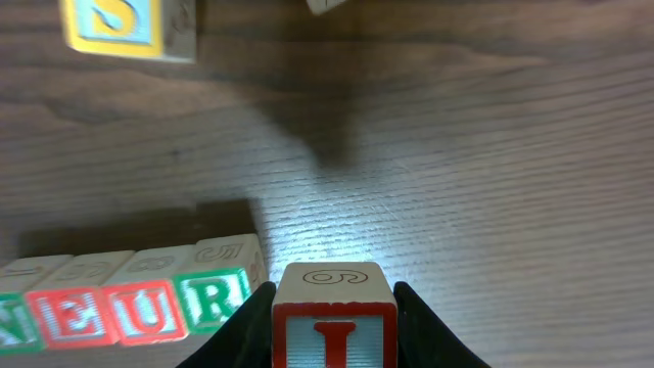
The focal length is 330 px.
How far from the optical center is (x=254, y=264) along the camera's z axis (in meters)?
0.147

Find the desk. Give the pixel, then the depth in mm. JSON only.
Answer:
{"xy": [491, 184], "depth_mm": 153}

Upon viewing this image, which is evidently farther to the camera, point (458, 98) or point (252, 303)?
point (458, 98)

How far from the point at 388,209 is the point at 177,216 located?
0.100 metres

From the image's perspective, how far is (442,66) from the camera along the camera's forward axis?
0.450ft

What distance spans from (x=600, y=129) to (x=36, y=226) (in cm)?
26.4

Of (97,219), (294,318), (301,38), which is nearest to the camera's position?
(294,318)

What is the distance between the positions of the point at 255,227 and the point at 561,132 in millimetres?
145

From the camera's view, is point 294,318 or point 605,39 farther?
point 605,39

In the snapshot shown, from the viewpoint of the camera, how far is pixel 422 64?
0.137 meters

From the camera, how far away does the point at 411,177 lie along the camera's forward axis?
0.497ft

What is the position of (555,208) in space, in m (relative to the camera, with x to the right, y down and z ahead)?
(0.108, 0.011, 0.157)

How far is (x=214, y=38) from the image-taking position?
13.3cm

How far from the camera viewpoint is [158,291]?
132 mm

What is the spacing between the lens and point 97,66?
13.5 centimetres

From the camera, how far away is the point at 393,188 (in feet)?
0.502

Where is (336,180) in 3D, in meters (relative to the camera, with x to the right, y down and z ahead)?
(0.003, -0.002, 0.151)

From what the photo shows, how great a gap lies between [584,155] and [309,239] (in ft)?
0.433
